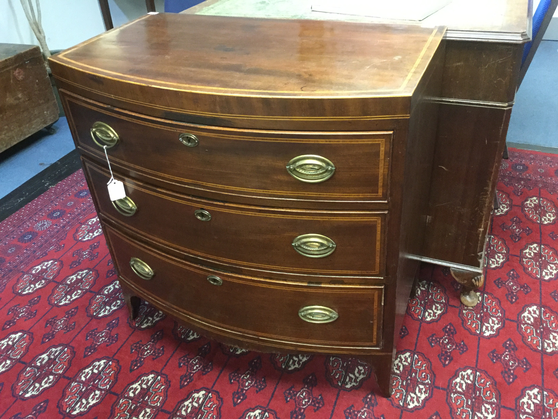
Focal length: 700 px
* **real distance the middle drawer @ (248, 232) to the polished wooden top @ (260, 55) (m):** 0.44
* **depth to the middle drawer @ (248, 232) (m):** 1.74
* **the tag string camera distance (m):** 1.83
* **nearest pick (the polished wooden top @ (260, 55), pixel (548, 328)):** polished wooden top @ (260, 55)
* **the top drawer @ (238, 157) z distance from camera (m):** 1.62
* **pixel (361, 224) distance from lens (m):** 1.66
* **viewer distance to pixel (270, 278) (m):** 1.82
